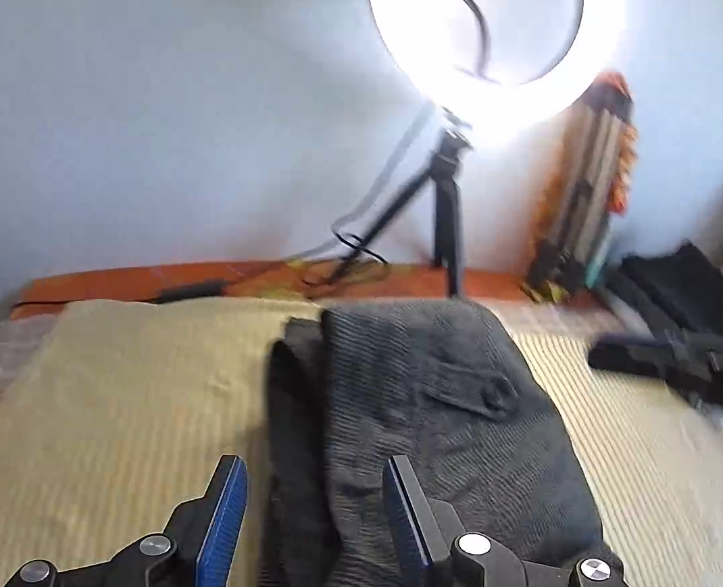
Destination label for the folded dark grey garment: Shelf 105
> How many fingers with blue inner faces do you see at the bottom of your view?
There are two fingers with blue inner faces.
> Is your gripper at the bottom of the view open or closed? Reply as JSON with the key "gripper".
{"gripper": "open"}
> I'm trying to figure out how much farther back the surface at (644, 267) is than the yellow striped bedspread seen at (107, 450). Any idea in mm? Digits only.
294
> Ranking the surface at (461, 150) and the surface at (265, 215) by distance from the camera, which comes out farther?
surface at (265, 215)
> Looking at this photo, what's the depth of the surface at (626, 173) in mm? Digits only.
423
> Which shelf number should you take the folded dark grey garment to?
Shelf 105
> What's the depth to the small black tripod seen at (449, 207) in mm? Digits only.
365
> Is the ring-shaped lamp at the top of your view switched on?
Yes, it is on.
